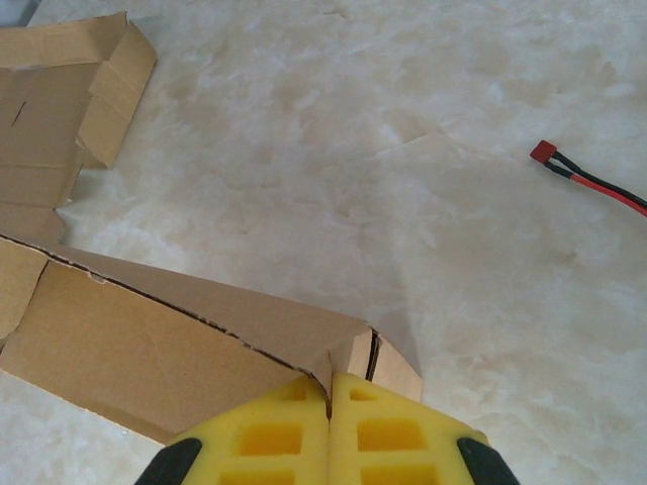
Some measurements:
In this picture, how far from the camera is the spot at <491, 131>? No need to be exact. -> 29 centimeters
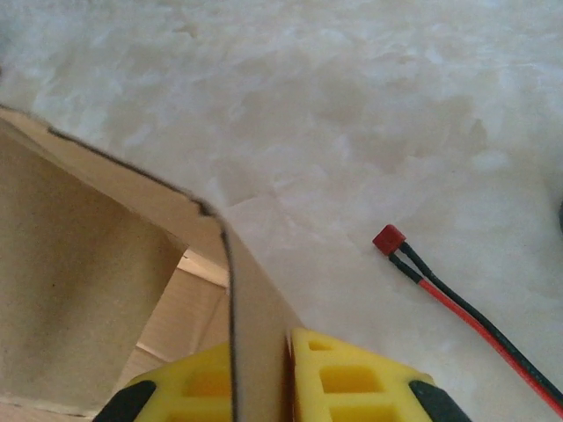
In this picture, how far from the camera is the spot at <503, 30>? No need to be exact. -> 21 centimeters
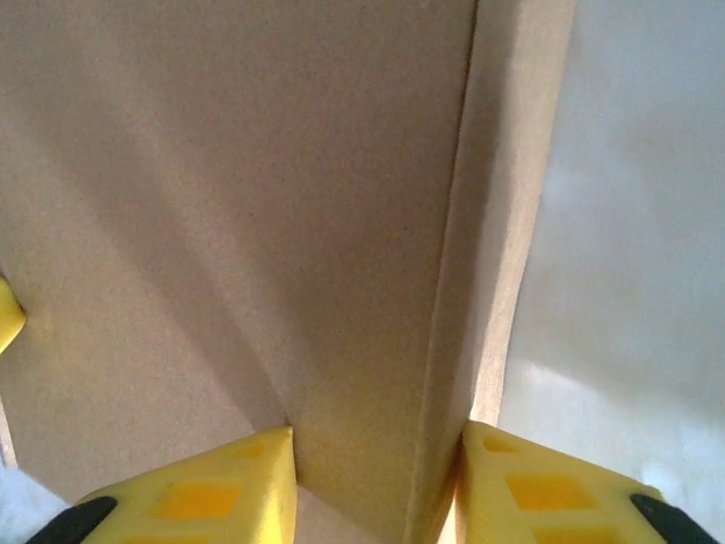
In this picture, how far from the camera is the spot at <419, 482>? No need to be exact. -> 7 centimeters
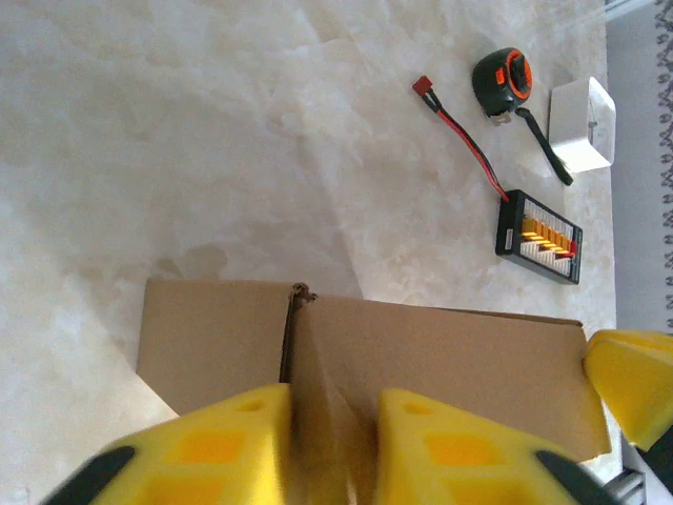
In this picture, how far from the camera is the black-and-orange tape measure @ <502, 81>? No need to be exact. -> 37 centimeters
